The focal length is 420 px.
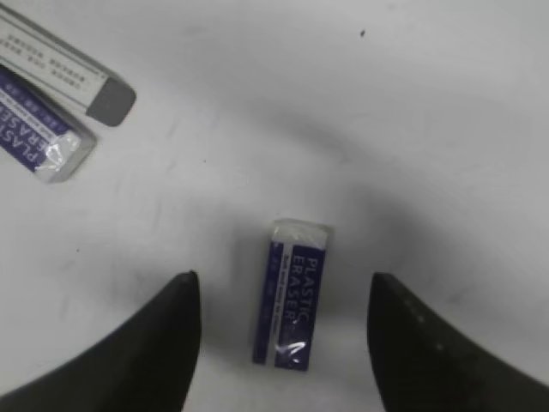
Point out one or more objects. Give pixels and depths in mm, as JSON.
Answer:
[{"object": "desk", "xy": [446, 103], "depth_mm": 148}, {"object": "blue eraser", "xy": [292, 294], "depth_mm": 142}]

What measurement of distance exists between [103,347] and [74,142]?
8.1 centimetres

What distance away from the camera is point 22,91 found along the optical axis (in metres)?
0.138

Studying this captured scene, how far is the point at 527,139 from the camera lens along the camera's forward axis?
14.9cm

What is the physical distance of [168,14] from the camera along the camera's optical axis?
14.5 cm

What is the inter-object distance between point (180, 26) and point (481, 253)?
132 mm

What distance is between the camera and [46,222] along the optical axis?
14.8 centimetres

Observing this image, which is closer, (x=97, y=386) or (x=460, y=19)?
(x=97, y=386)

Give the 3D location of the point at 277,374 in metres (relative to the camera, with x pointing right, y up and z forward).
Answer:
(0.001, -0.066, 0.152)

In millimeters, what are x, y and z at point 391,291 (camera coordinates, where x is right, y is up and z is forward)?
(29, -25, 104)

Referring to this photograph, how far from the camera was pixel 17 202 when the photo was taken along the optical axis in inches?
5.81

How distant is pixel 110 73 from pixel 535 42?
0.484 ft

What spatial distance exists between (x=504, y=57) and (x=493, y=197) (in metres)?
0.049

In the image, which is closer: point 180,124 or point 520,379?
point 520,379

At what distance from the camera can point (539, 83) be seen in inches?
5.84

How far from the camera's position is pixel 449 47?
14.7 cm

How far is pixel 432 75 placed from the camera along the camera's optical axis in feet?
0.484

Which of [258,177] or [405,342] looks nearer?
[405,342]
